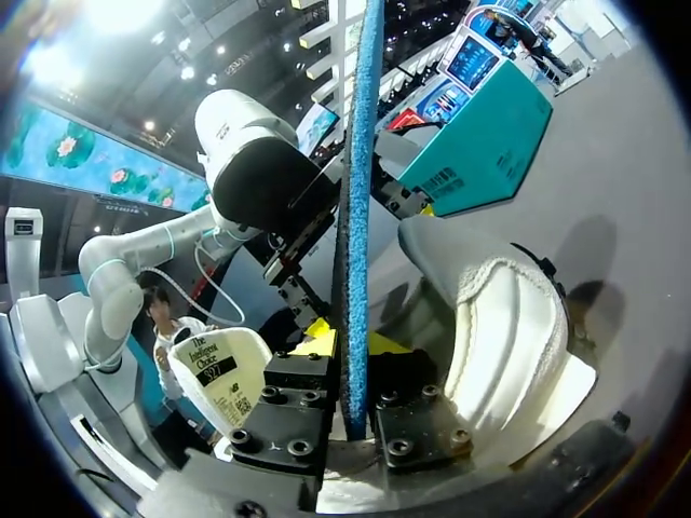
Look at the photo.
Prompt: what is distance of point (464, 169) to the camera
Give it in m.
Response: About 0.31 m.

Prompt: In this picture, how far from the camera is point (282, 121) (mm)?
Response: It's roughly 208 mm from the lens.

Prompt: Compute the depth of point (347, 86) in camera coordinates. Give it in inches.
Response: Depth: 239 in.

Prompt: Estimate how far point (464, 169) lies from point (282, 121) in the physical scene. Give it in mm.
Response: approx 271 mm

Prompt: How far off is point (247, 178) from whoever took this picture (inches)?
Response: Around 5 in.

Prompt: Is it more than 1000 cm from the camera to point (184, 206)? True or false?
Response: false

